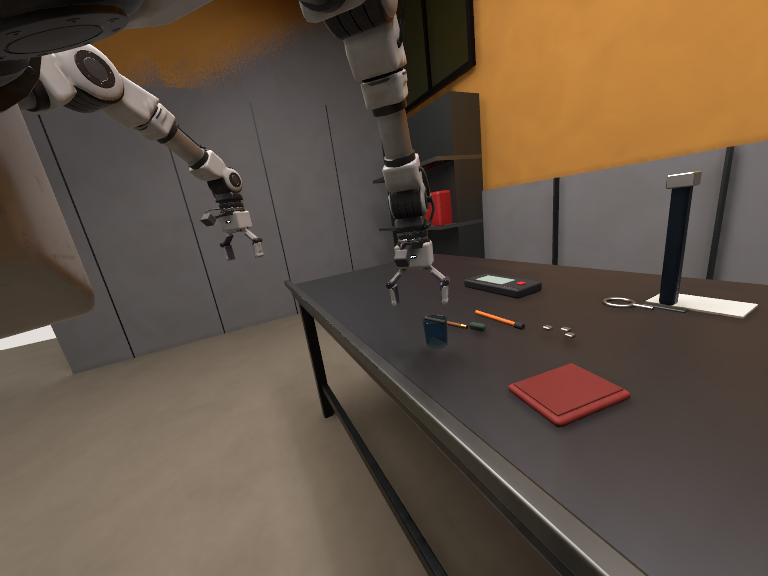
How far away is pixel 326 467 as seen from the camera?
1.396 metres

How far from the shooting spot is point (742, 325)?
57.0cm

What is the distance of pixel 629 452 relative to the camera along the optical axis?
337 mm

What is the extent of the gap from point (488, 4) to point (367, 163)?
2.071 m

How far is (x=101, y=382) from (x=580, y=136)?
4534mm

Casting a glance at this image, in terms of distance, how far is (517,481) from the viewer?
291mm

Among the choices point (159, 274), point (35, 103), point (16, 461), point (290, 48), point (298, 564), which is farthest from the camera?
point (290, 48)

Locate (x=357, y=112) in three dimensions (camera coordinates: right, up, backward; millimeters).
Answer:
(-358, 2372, -3825)

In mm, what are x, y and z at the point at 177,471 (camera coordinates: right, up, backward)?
(-1094, -972, -1499)

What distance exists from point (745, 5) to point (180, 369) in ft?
14.383

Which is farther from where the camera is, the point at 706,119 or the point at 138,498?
the point at 706,119

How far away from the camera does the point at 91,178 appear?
9.032 ft

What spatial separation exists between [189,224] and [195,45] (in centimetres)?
184.0

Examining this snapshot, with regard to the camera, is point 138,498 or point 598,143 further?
point 598,143

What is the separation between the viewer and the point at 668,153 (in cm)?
163.3

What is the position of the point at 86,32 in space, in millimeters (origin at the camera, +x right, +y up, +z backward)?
(-128, 110, -122)

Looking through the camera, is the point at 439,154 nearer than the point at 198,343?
Yes

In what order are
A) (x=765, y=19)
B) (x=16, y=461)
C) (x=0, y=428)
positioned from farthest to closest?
1. (x=0, y=428)
2. (x=16, y=461)
3. (x=765, y=19)

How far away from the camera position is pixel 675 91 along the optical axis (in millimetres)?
1553

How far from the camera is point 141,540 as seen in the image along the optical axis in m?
1.171

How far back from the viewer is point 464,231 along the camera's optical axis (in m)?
2.766

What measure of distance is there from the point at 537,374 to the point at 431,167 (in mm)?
2733

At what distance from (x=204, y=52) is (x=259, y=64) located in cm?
53.6
